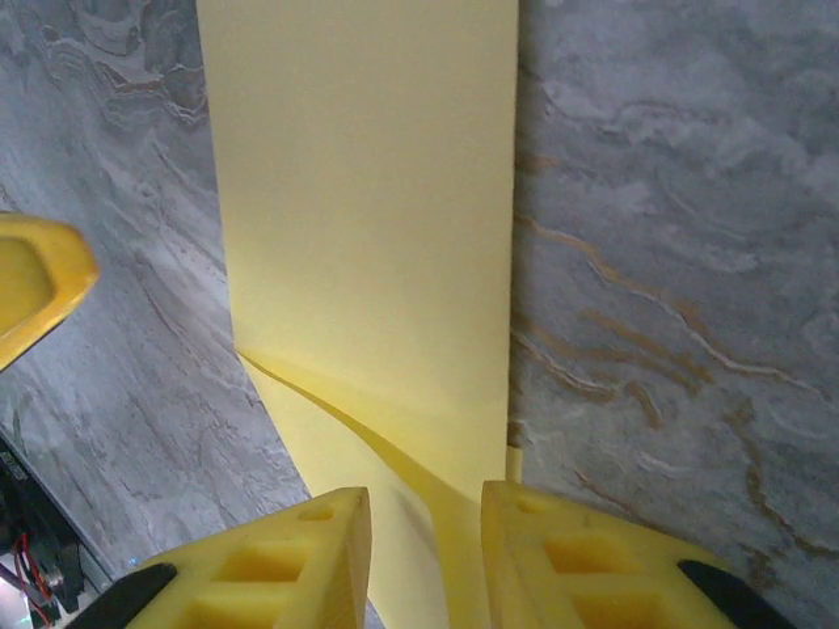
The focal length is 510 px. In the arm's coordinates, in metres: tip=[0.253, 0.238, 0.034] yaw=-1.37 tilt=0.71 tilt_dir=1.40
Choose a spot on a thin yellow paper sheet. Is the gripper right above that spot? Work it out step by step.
Thin yellow paper sheet: at (362, 112)
Where the gripper would land: (482, 468)
Offset right in the image: about -0.030 m
Offset up in the image: about 0.075 m
Image right, in the arm's axes = (cos(yaw), sin(yaw)) = (cos(-1.37), sin(-1.37)) = (0.199, -0.980)
Image up, in the arm's axes = (-sin(yaw), cos(yaw)) = (0.980, 0.199)
Move = offset right * image right + offset up * image up = -0.030 * (0.199, -0.980) + 0.075 * (0.980, 0.199) = (0.068, 0.044) m
Target = tip + move = (0.253, 0.238) + (0.068, 0.044) = (0.321, 0.282) m
Distance to move = sqrt(0.068^2 + 0.044^2) = 0.081 m
Lined up (within 0.02 m)? 0.081 >= 0.02, so no
